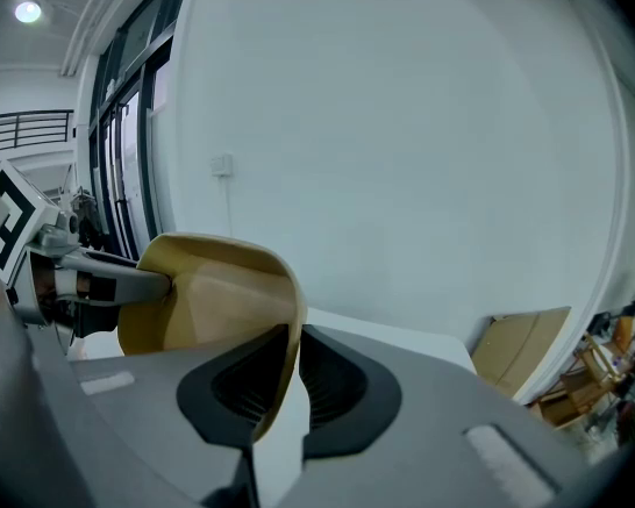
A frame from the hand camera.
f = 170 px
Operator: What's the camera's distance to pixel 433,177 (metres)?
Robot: 0.420 metres
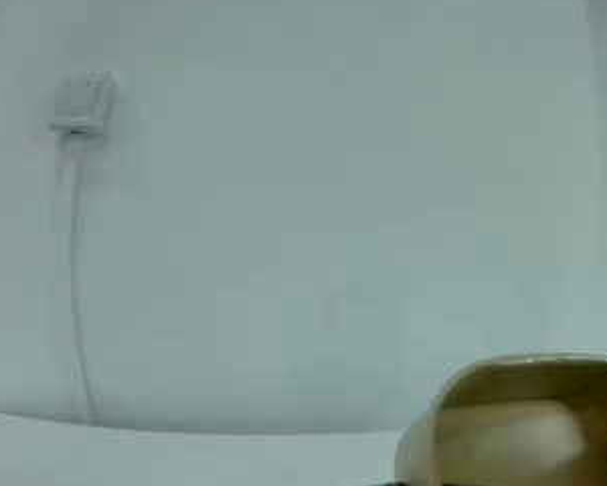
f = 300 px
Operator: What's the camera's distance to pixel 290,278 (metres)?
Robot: 0.529 metres
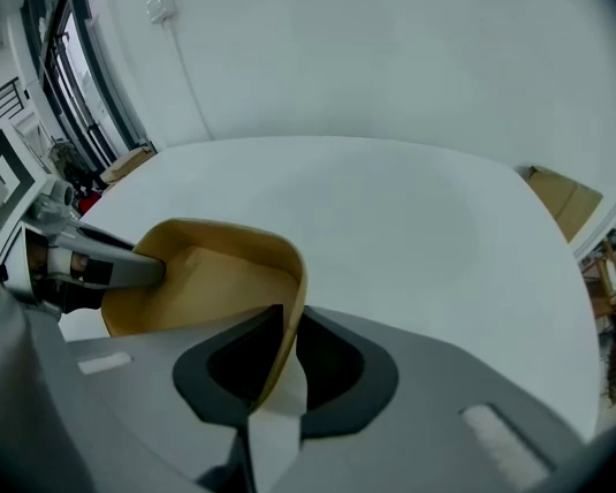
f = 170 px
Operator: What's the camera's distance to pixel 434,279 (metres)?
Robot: 0.130 metres
